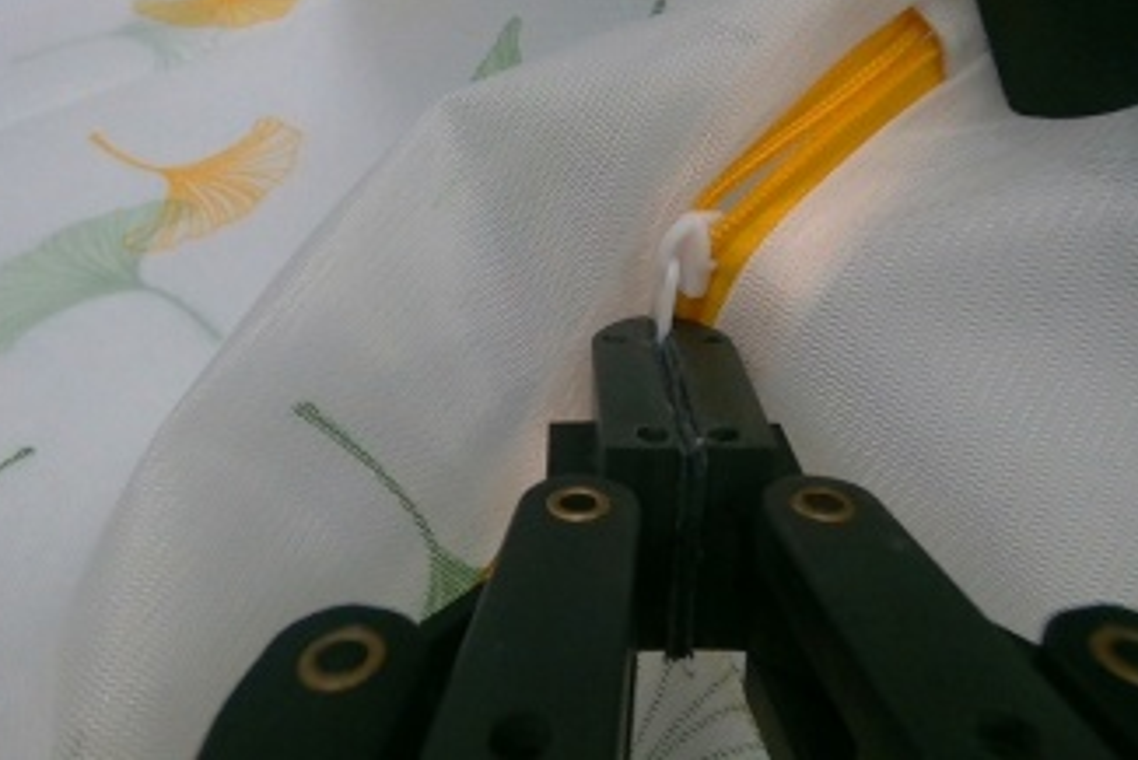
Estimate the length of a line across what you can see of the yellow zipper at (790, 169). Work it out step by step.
True span ≈ 4.3 cm
Opposite edges: (715, 250), (929, 23)
Apparent span = sqrt((929 - 715)^2 + (250 - 23)^2) = 312 px
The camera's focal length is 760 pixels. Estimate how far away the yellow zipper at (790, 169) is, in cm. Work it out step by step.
Depth = focal length * true span / apparent span = 760 * 4.3 / 312 = 10.5 cm
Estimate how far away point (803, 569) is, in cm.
6.3
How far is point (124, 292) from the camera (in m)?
0.162
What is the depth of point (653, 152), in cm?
10.4
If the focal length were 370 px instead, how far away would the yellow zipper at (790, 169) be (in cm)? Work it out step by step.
Depth = focal length * true span / apparent span = 370 * 4.3 / 312 = 5.1 cm
